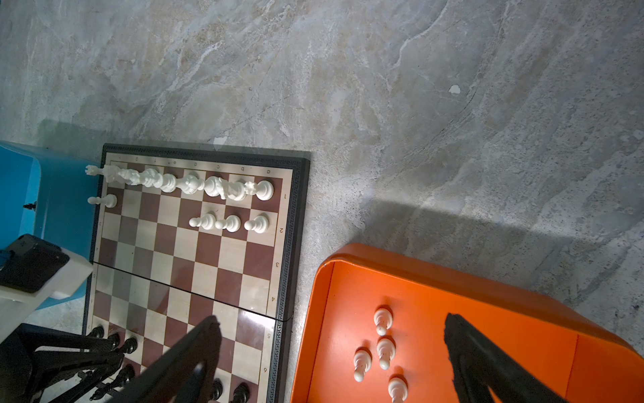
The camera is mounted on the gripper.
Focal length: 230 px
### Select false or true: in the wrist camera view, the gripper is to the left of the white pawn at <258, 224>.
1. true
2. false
2

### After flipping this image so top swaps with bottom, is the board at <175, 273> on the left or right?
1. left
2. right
1

